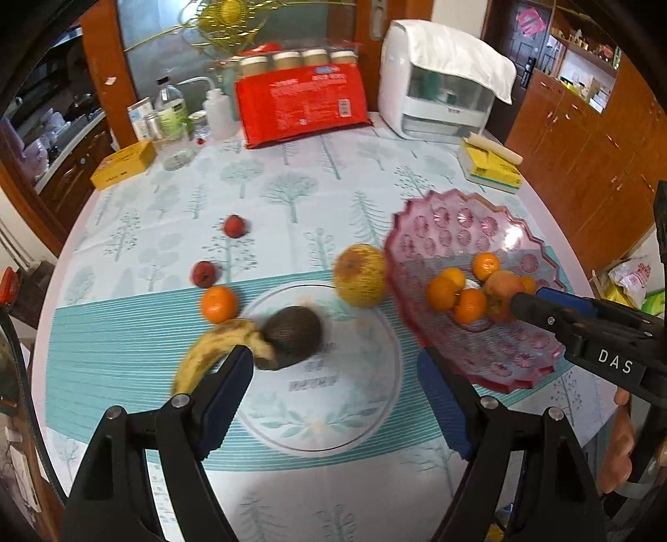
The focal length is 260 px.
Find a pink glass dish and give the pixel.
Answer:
(450,217)

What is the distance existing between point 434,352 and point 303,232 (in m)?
0.288

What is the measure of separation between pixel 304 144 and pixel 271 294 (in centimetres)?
35.4

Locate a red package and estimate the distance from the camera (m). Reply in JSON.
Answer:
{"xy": [302, 104], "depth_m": 0.427}

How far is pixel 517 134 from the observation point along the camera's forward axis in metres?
1.457

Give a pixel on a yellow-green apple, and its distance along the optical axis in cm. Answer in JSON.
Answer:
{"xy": [360, 274], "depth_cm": 26.4}

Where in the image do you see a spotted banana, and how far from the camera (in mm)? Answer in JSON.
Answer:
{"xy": [208, 358], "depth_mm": 238}

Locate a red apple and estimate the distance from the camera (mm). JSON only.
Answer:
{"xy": [502, 296], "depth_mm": 256}

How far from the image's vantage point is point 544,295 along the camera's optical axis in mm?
154

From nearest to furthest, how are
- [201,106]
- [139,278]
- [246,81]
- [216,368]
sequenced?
1. [216,368]
2. [139,278]
3. [246,81]
4. [201,106]

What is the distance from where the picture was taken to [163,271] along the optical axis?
1.046ft

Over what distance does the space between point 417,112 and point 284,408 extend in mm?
576

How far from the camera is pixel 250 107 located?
0.398 meters

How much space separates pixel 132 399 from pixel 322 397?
0.246 m

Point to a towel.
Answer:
(452,48)

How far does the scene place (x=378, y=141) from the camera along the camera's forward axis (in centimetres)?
50.0

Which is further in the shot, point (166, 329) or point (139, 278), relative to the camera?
point (139, 278)

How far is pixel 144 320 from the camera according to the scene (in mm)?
281

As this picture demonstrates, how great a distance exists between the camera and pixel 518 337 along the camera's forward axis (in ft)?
0.859

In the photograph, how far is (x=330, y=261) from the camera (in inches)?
13.26

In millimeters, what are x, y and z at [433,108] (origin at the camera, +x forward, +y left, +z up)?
(422, -216, 370)

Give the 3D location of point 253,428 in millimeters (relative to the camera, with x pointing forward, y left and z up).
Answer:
(230, 83, -154)

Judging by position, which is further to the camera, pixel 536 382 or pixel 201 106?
pixel 201 106
